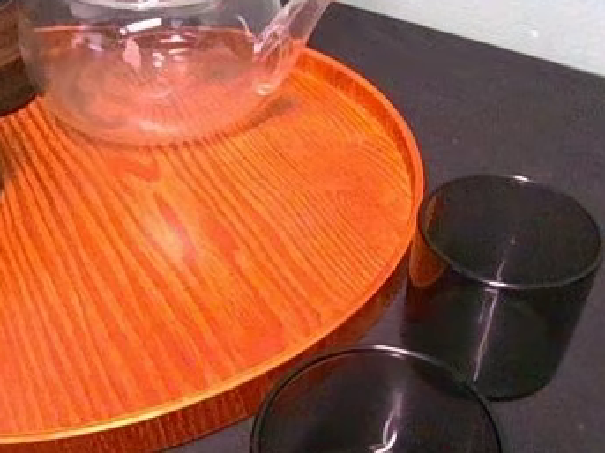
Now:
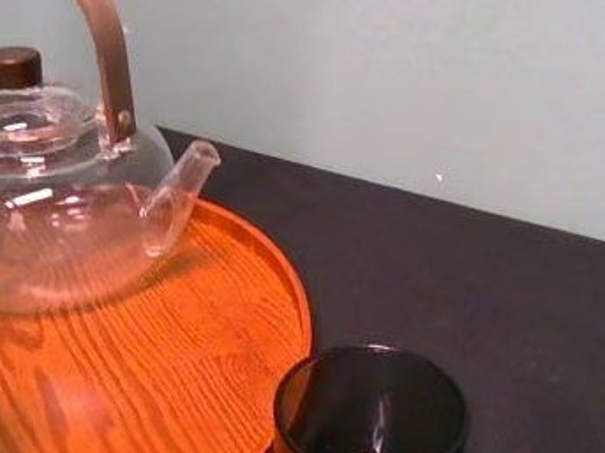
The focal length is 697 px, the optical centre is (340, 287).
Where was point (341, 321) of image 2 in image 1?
[445, 167]
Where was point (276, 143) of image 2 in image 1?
out of view
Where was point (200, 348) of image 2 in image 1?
[309, 184]
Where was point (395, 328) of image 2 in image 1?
[498, 175]
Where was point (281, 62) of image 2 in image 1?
out of view
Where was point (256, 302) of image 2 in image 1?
[360, 145]
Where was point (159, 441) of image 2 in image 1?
[282, 264]
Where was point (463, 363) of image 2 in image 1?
hidden
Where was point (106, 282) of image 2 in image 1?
[217, 117]
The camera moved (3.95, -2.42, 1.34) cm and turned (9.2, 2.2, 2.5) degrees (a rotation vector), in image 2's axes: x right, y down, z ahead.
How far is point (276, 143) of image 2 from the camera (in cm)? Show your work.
In image 1: out of view, so can't triangulate
Depth ≈ 55.9 cm
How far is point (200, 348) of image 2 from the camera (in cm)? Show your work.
In image 1: (309, 184)
Lens distortion: small
Without the rotation = (309, 184) rotated by (-9.2, -2.2, -2.5) degrees = (281, 299)
Shift in x = 281 - 200 = 81 px
Pixels from centre = 281 - 340 = -59 px
Depth = (focal length · move right - pixels from centre · move ahead) / shift = (697 · 3.95 - (-59) · 1.34) / 81 = (2753.15 - (-79.06)) / 81 = 2832.21 / 81 = 35.0 cm
